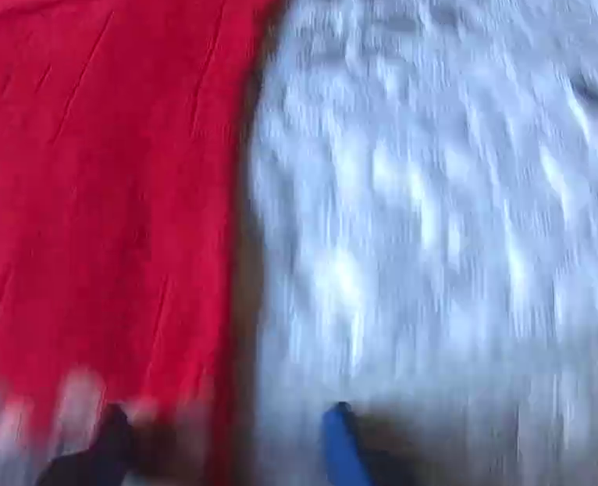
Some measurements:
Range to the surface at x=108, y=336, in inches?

approximately 5.2 inches

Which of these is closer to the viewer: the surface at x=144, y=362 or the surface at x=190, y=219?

the surface at x=144, y=362

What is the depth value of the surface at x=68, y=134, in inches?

approximately 6.9 inches

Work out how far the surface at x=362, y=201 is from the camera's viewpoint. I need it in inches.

approximately 6.2 inches

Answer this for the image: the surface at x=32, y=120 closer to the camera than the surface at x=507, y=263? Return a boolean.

false

